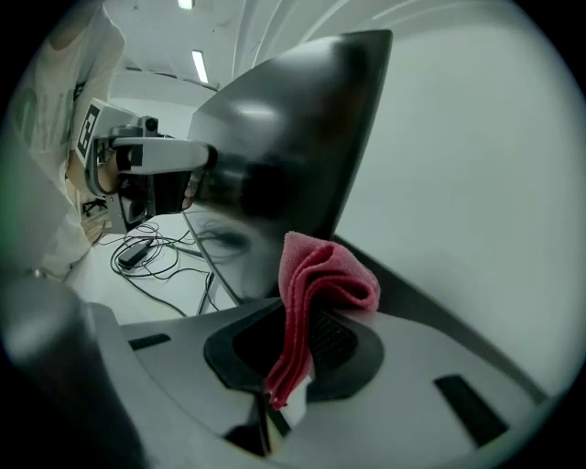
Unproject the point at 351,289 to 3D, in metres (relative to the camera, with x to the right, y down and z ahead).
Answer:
(0.037, 0.038, 0.087)

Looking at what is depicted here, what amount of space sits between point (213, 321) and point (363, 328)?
0.249ft

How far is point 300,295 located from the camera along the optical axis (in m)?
0.091

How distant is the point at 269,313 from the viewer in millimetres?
81

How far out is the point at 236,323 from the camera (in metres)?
0.060

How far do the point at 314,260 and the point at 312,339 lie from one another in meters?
0.062

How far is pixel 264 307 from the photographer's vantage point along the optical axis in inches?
3.35

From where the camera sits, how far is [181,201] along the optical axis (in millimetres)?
151

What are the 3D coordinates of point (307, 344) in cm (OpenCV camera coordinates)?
(0.9, 8.7, 9.1)

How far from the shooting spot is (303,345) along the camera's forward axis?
0.294 feet

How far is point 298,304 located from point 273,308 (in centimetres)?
1.8

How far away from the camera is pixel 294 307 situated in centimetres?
9.1

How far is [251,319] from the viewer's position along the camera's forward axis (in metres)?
0.068

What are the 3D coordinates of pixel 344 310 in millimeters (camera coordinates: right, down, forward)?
(31, 50, 79)

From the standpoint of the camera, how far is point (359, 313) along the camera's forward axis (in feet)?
0.241
